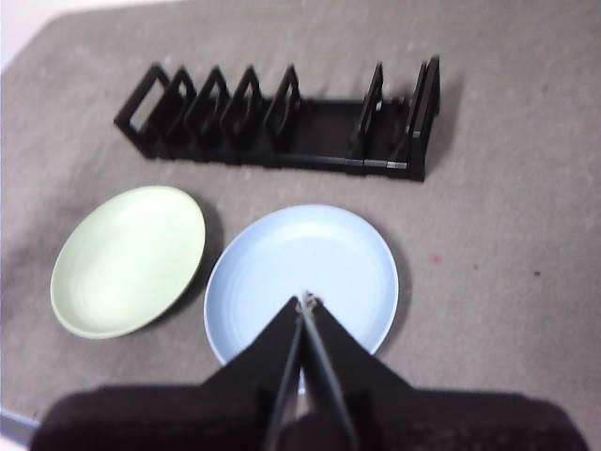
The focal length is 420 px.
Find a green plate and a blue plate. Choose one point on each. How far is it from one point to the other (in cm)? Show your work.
Green plate: pixel (130, 258), depth ≈ 53.0 cm
Blue plate: pixel (322, 251), depth ≈ 46.7 cm
Offset in the image plane ≈ 23.8 cm
Depth offset = 53.0 − 46.7 = 6.3 cm
Distance = √(offset in the image plane² + depth offset²) = √(23.8² + 6.3²) = 24.6 cm
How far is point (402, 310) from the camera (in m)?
0.409
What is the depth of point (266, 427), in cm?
6.9
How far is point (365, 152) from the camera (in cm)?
50.4
